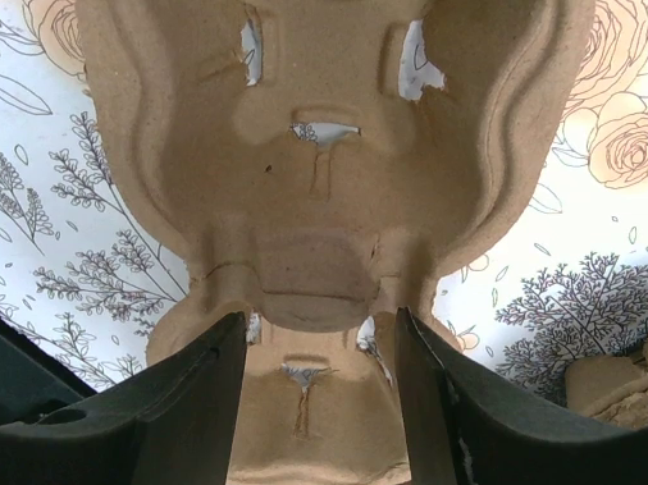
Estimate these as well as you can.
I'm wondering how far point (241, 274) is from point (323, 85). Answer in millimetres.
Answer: About 61 millimetres.
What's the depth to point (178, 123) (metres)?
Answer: About 0.126 metres.
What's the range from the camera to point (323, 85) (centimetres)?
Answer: About 15.0 centimetres.
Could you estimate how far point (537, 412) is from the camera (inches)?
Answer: About 3.0 inches.
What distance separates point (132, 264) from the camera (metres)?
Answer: About 0.192 metres.
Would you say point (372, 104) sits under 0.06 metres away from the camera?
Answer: Nope.
